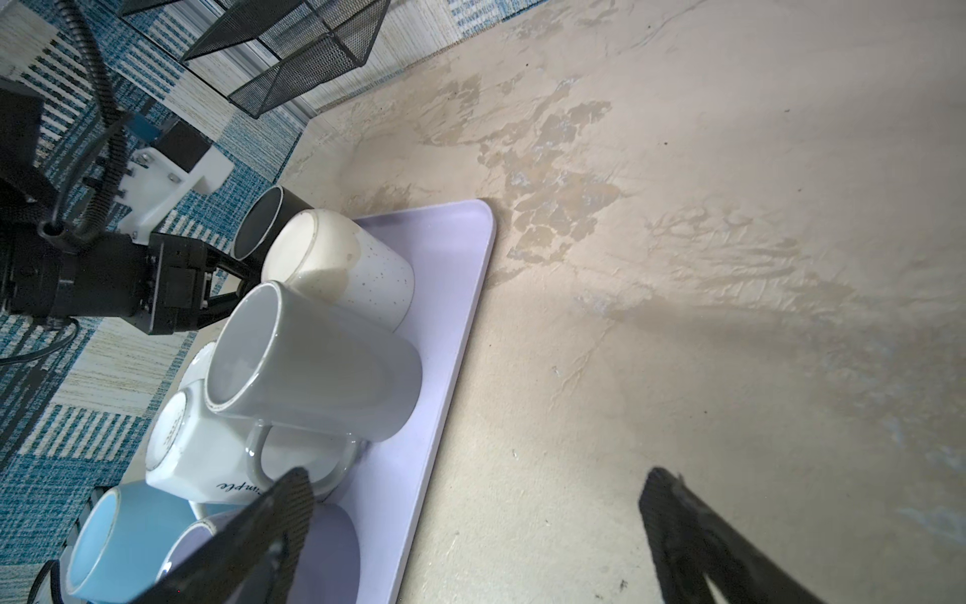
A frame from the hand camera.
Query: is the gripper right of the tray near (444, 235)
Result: Yes
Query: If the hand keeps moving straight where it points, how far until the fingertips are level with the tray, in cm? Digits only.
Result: 24.5
